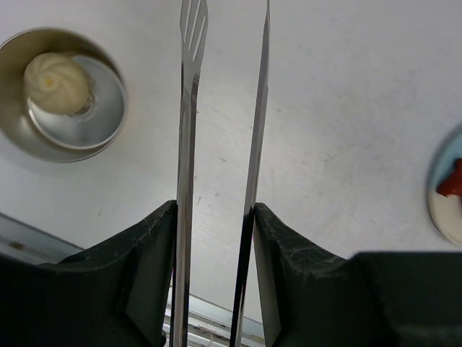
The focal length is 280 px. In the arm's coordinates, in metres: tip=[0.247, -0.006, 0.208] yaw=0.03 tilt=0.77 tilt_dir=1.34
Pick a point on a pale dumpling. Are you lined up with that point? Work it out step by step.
Pale dumpling: pixel (56, 84)
Where the gripper would land if lowered straight down: (182, 165)
Error right in the picture ≈ -0.120 m
Error up in the picture ≈ 0.086 m
Picture right, in the arm's axes = (cos(yaw), sin(yaw)) = (cos(0.03), sin(0.03)) = (1.000, 0.030)
Picture up, in the arm's axes = (-sin(yaw), cos(yaw)) = (-0.030, 1.000)
Move = error right × picture right + error up × picture up = -0.120 × (1.000, 0.030) + 0.086 × (-0.030, 1.000) = (-0.123, 0.082) m
Target = tip + move = (0.247, -0.006) + (-0.123, 0.082) = (0.124, 0.076) m
Distance to move = √((-0.123)² + 0.082²) = 0.148 m
Lined up (within 0.02 m)? 0.148 ≥ 0.02, so no
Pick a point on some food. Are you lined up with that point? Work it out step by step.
Food: pixel (451, 186)
Where the gripper would land if lowered straight down: (182, 165)
Error right in the picture ≈ 0.387 m
Error up in the picture ≈ -0.038 m
Picture right, in the arm's axes = (cos(yaw), sin(yaw)) = (cos(0.03), sin(0.03)) = (1.000, 0.030)
Picture up, in the arm's axes = (-sin(yaw), cos(yaw)) = (-0.030, 1.000)
Move = error right × picture right + error up × picture up = 0.387 × (1.000, 0.030) + (-0.038) × (-0.030, 1.000) = (0.388, -0.026) m
Target = tip + move = (0.247, -0.006) + (0.388, -0.026) = (0.635, -0.032) m
Distance to move = √(0.388² + (-0.026)²) = 0.389 m
Lined up (within 0.02 m)? 0.389 ≥ 0.02, so no
